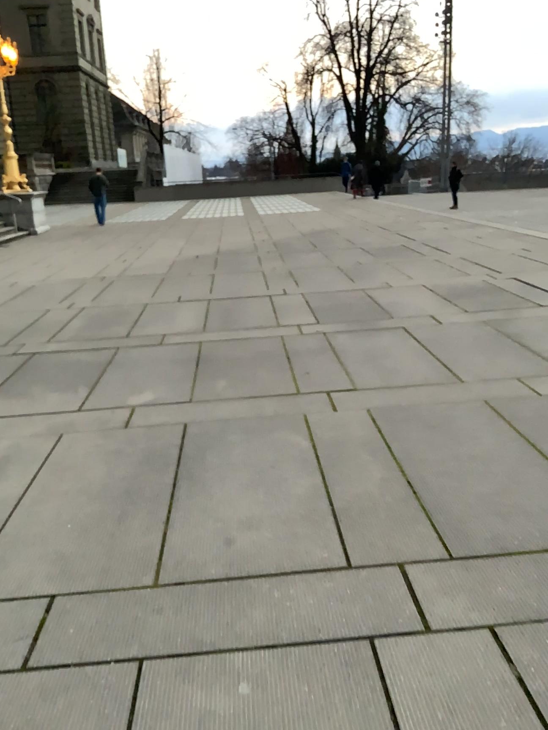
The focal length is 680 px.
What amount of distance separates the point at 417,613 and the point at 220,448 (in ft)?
5.70

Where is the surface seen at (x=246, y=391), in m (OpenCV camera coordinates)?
(-0.19, 0.19, 4.74)

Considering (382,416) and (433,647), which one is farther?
(382,416)

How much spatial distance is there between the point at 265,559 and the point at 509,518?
3.50 feet

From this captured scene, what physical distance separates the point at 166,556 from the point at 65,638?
21.6 inches

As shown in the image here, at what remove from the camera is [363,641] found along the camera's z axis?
220 cm

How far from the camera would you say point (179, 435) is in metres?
4.04

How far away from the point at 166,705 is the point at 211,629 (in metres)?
0.35

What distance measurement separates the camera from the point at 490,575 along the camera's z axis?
8.26 feet

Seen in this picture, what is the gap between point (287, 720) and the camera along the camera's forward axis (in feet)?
6.30

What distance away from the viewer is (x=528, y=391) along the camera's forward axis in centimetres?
438

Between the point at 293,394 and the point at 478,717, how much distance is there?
113 inches

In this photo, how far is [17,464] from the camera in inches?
148

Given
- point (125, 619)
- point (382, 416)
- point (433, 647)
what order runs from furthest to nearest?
point (382, 416)
point (125, 619)
point (433, 647)

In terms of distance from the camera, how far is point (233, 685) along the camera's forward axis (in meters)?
2.06

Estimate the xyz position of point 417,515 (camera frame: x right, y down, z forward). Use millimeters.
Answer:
(629, 658, 2971)

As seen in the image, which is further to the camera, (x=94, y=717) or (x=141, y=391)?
(x=141, y=391)

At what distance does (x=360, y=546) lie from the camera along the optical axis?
109 inches

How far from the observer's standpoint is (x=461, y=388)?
4.53 m

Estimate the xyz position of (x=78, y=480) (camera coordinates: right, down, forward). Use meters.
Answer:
(-1.01, 0.60, 3.52)

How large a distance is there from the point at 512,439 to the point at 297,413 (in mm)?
1303

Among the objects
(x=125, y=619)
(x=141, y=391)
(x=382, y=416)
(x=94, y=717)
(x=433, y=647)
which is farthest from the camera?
(x=141, y=391)
